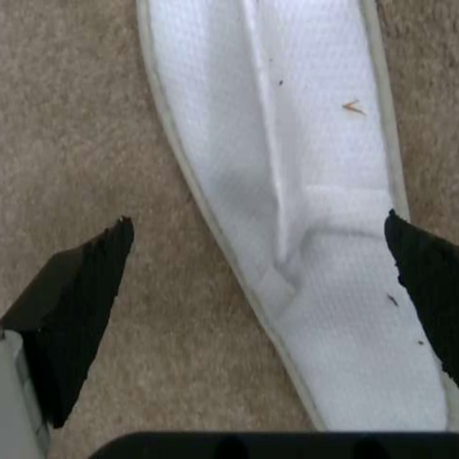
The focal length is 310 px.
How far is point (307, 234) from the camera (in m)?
0.168
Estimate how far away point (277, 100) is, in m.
0.150
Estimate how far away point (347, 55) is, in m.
0.143
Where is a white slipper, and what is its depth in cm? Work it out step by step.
Location: (311, 190)
Endpoints: (210, 229), (405, 193)
Size in the image = sqrt((405 - 210)**2 + (229 - 193)**2) = 198 px
Real size ~ 10.6 cm
Distance from the camera = focal length * real size / size in the image = 310 * 10.6 / 198 = 16.6 cm
